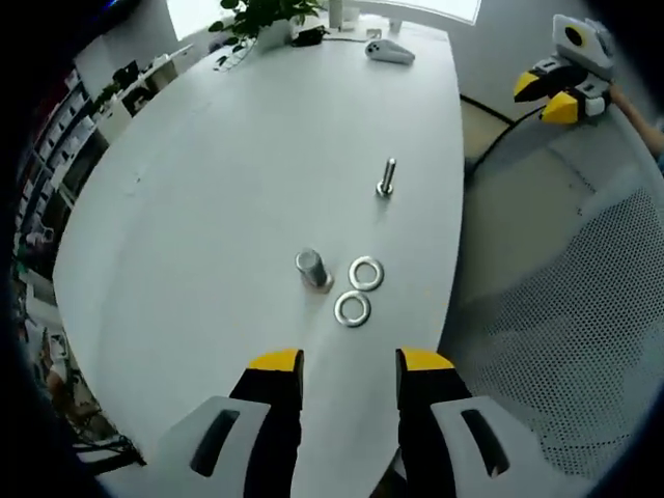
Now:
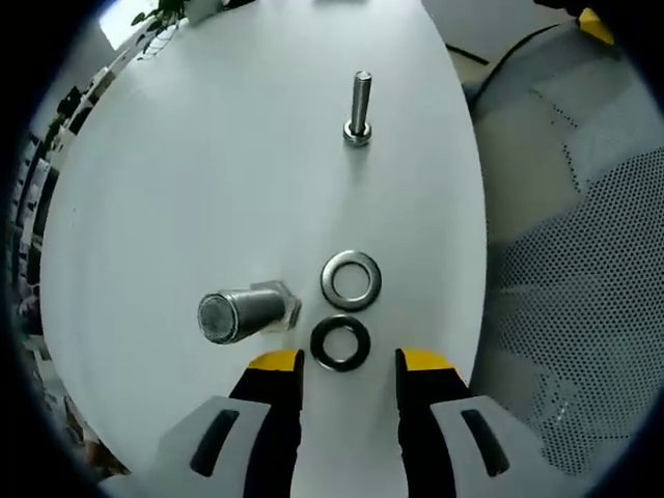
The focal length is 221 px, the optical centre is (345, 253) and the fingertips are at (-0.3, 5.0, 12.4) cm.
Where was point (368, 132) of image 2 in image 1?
[391, 191]
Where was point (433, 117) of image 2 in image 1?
[436, 184]
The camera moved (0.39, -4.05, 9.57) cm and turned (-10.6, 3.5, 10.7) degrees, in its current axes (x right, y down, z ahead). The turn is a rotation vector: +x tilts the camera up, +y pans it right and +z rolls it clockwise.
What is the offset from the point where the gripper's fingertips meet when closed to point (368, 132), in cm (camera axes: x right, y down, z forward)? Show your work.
In image 1: (391, 191)
Lens distortion: too large to triangulate
Estimated depth ≈ 13.8 cm
Right of the camera ≈ 1.6 cm
Down from the camera ≈ -8.5 cm
Offset = (right, down, depth) - fingertips = (1.6, -8.5, 13.8) - (-0.3, 5.0, 12.4) = (1.9, -13.5, 1.4) cm
Between the fingers? no
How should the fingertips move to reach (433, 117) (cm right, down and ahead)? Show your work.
In image 1: (436, 184)
Lens distortion: too large to triangulate
Estimated depth ≈ 15.7 cm
Right of the camera ≈ 7.8 cm
Down from the camera ≈ -12.0 cm
Offset = (right, down, depth) - fingertips = (7.8, -12.0, 15.7) - (-0.3, 5.0, 12.4) = (8.1, -17.0, 3.3) cm
Between the fingers? no
